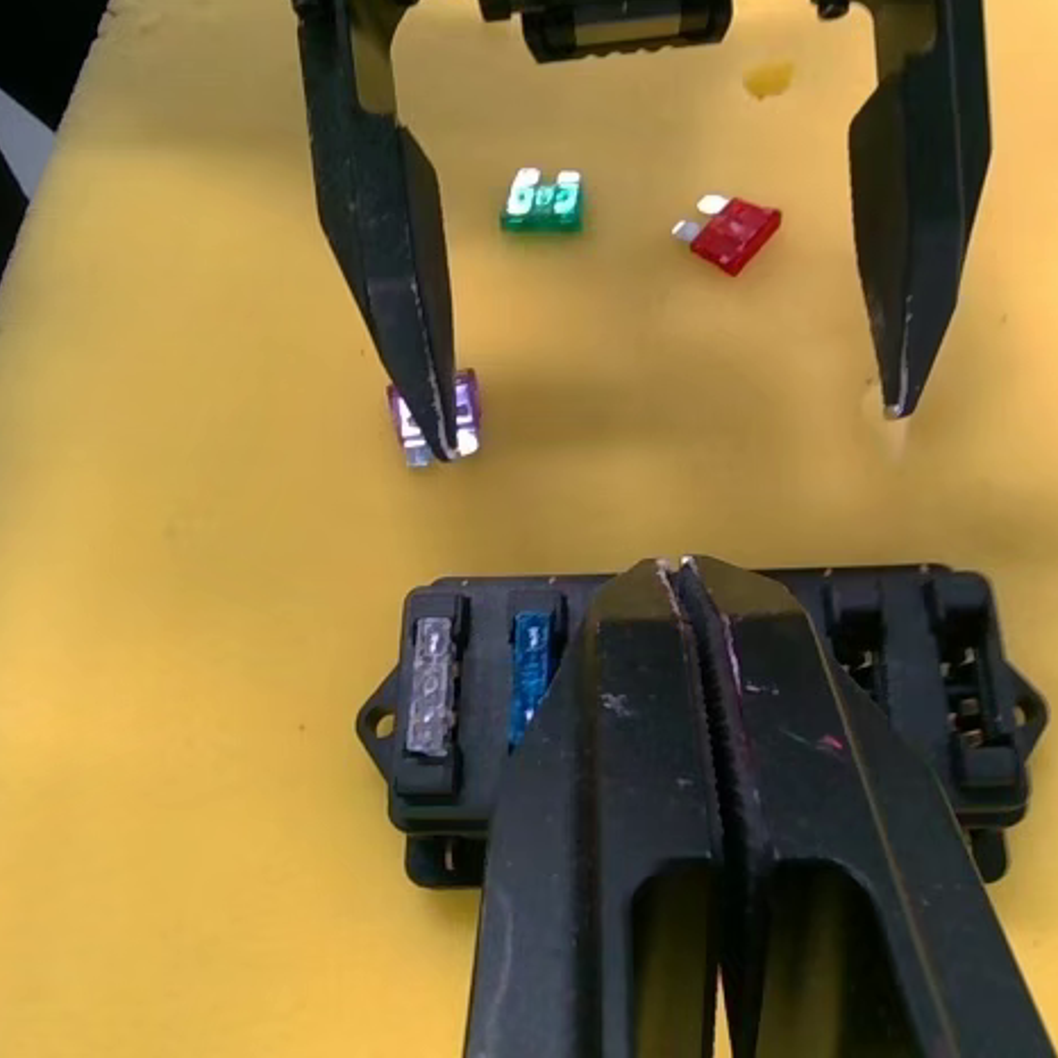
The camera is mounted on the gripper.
**From the camera's spot, on which side of the red fuse at pixel (734, 234) should I tell someone to look for the green fuse at pixel (543, 198), right or left?**
left

**Turn the picture a quarter turn clockwise: would the green fuse at pixel (543, 198) be below or above the red fuse at pixel (734, 234)?**
above

